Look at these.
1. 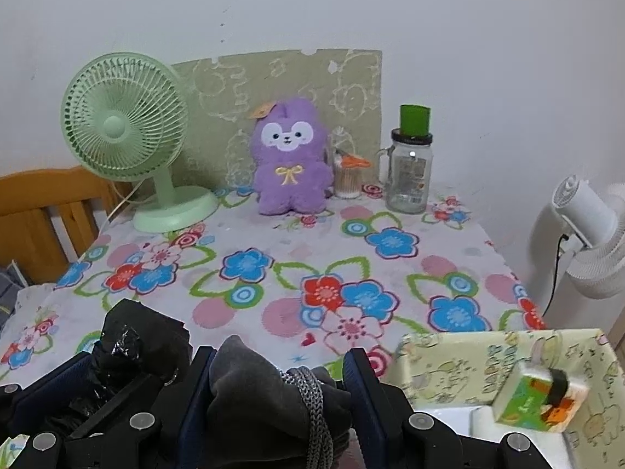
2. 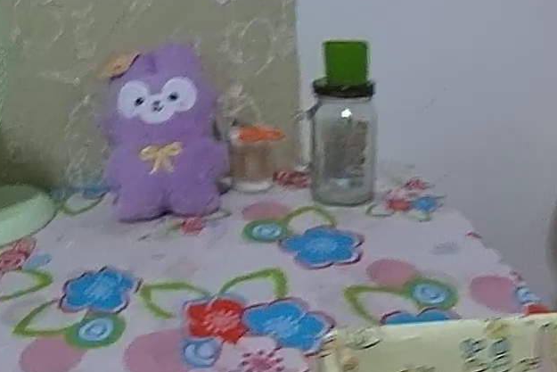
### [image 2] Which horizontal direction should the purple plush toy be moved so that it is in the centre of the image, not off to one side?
right

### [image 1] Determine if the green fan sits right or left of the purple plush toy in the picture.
left

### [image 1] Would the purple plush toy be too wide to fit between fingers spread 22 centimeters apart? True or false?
false

